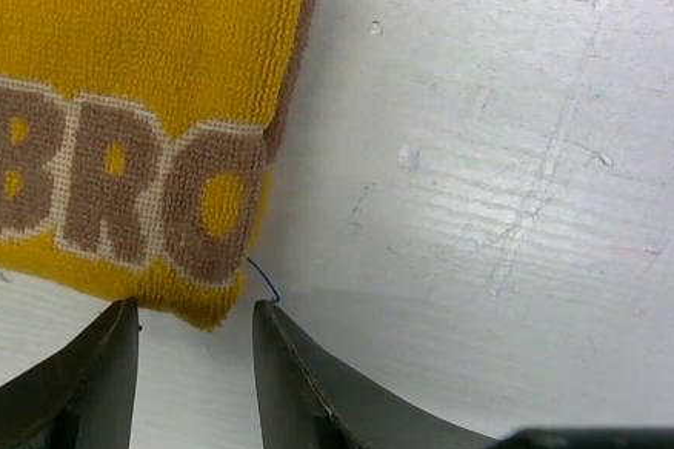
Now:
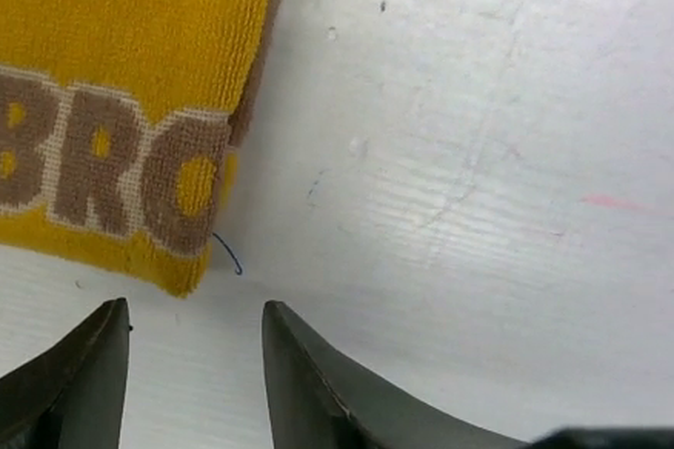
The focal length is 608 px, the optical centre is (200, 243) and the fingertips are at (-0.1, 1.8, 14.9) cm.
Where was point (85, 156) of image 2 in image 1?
[97, 174]
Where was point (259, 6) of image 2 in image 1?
[290, 4]
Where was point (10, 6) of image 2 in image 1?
[4, 10]
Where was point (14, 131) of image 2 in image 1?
[18, 148]
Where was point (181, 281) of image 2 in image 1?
[207, 313]
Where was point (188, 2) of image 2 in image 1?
[209, 1]
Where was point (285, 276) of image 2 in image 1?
[327, 302]
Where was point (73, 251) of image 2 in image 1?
[82, 281]
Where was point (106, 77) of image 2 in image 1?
[117, 87]
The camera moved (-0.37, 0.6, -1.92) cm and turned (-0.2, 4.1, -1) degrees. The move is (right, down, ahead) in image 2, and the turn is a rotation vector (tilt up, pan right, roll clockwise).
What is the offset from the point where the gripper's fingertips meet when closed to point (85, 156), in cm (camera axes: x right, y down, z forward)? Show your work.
Match in image 1: (97, 174)
Lens distortion: small
Corrected for the turn = (97, 174) rotated by (0.2, -4.1, 1) degrees = (53, 169)
Parallax in x = 53 - 85 = -32 px
Pixels from centre = 53 - 200 = -147 px
Depth = (focal length * move right - pixels from centre * move ahead) / parallax = (608 * (-0.37) - (-147) * (-1.92)) / (-32) = (-224.96 - 282.24) / (-32) = -507.2 / (-32) = 15.8 cm
Right of the camera = (x - centre x) * depth / focal length = (85 - 200) * 15.8 / 608 = -3.0 cm
Down from the camera = (y - centre y) * depth / focal length = (156 - 243) * 15.8 / 608 = -2.3 cm
Offset = (right, down, depth) - fingertips = (-3.0, -2.3, 15.8) - (-0.1, 1.8, 14.9) = (-2.9, -4.1, 0.9) cm
Between the fingers? no
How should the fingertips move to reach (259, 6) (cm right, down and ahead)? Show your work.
Match in image 1: (290, 4)
Lens distortion: small
Corrected for the turn = (290, 4) rotated by (0.2, -4.1, 1) degrees = (250, 5)
Parallax in x = 250 - 259 = -9 px, too small to triangulate
Depth by eye: about 13.6 cm
Right of the camera = (x - centre x) * depth / focal length = (259 - 200) * 13.6 / 608 = 1.3 cm
Down from the camera = (y - centre y) * depth / focal length = (6 - 243) * 13.6 / 608 = -5.3 cm
Offset = (right, down, depth) - fingertips = (1.3, -5.3, 13.6) - (-0.1, 1.8, 14.9) = (1.4, -7.1, -1.3) cm
Between the fingers? no
